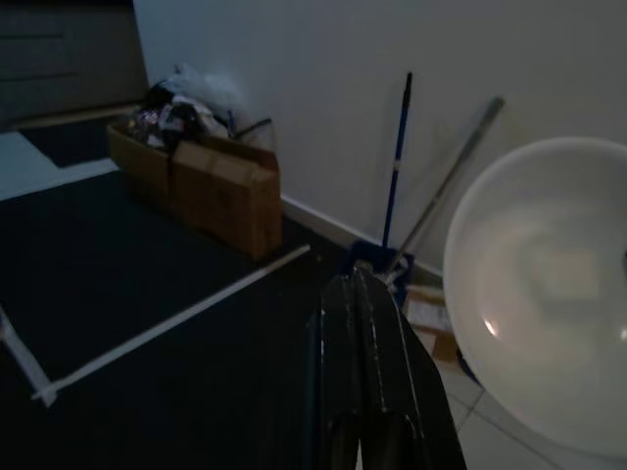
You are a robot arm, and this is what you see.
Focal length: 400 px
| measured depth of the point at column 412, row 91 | 114 centimetres. |
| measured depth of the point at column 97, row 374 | 103 centimetres. |
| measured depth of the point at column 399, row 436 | 7 centimetres. |
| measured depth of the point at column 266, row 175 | 134 centimetres. |
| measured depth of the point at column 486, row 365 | 15 centimetres. |
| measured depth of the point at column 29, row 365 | 105 centimetres. |
